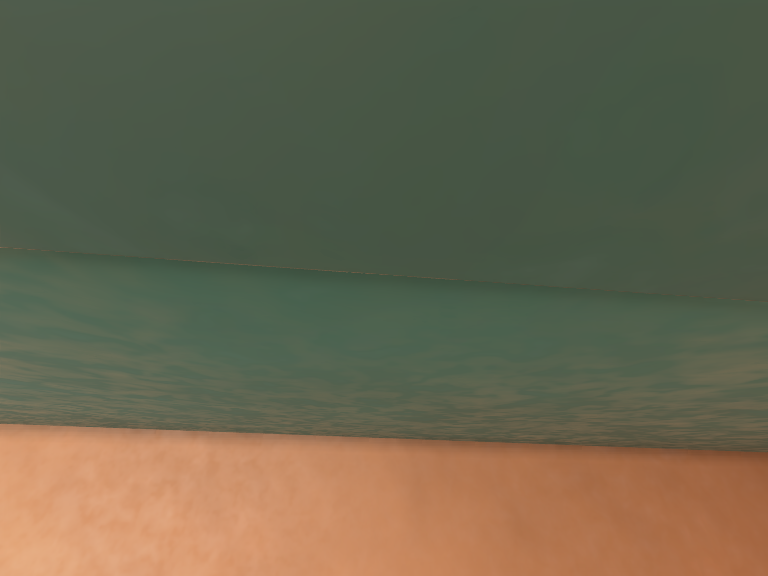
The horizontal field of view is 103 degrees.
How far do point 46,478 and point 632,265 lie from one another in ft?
4.335

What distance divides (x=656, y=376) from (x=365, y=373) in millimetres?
224

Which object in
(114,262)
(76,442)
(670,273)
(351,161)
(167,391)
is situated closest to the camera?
(351,161)

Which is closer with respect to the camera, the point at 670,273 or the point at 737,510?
the point at 670,273

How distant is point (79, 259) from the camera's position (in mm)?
113

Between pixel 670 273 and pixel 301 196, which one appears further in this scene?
pixel 670 273

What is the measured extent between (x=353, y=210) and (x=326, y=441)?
0.983 m

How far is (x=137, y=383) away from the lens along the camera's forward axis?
0.310 metres

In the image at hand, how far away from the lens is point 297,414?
49.2cm

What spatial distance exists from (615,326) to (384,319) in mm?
116

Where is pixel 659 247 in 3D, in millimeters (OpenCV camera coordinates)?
(74, -11, 82)

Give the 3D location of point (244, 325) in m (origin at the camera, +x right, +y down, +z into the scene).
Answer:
(-0.076, 0.020, 0.165)

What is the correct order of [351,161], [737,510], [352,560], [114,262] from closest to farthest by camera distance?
[351,161], [114,262], [352,560], [737,510]

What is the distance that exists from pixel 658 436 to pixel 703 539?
0.585 m

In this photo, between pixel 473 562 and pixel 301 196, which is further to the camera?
pixel 473 562

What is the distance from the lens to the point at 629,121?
52mm

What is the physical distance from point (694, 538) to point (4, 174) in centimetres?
147.2

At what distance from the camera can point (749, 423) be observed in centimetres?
43.4

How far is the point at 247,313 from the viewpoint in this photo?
151mm

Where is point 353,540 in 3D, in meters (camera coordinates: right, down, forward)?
(-0.081, 0.670, 0.804)

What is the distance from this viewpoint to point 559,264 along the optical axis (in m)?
0.090

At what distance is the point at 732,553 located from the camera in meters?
0.864

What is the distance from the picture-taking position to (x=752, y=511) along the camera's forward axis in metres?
0.920
